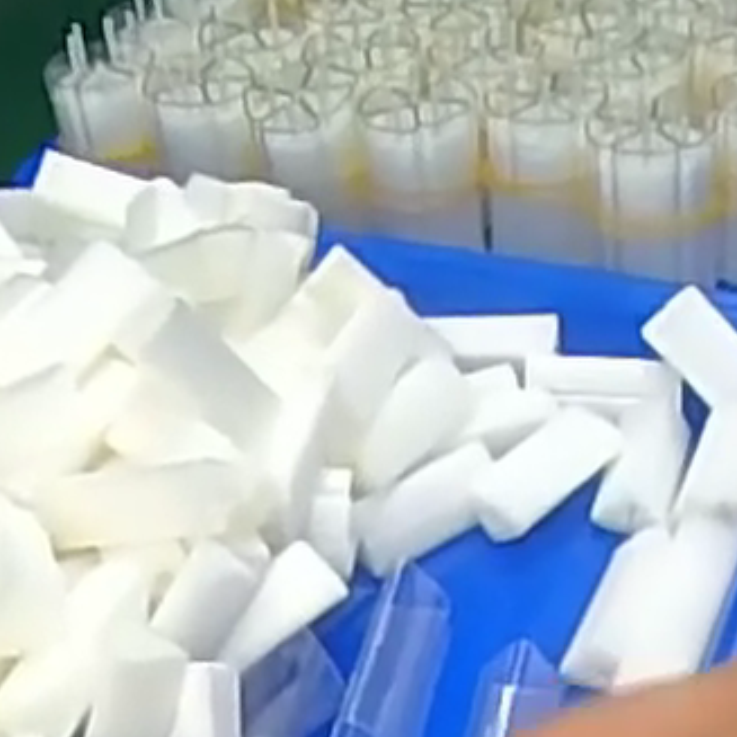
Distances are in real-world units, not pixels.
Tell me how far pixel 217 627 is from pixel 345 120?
0.756 ft

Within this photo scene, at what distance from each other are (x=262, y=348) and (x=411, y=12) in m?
0.197

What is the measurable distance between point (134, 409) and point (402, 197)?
0.572 ft

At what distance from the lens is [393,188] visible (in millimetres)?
541

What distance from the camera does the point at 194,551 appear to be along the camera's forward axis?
0.367 meters

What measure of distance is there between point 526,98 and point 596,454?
135 mm

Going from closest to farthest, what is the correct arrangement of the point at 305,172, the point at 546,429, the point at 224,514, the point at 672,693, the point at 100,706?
the point at 672,693 < the point at 100,706 < the point at 224,514 < the point at 546,429 < the point at 305,172

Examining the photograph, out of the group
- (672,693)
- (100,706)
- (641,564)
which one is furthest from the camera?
(641,564)

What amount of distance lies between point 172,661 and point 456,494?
0.126 metres

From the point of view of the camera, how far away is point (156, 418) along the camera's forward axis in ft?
1.303

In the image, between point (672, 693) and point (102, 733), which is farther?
point (102, 733)

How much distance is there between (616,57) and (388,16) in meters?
0.091

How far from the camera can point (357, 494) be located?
435mm

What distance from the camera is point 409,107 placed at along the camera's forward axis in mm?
531

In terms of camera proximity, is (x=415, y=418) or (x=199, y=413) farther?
(x=415, y=418)

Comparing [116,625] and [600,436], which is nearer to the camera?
[116,625]

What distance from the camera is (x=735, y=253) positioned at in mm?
534

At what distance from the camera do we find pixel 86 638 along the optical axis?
338 mm

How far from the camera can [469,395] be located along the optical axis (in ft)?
1.514

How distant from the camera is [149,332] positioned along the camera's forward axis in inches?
15.21

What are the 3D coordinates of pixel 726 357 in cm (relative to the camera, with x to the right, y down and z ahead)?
(10.0, -0.3, 46.0)

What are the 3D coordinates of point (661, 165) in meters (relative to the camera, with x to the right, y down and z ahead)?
(0.088, -0.061, 0.495)

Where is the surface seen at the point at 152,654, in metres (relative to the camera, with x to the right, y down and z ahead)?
(-0.044, 0.058, 0.333)
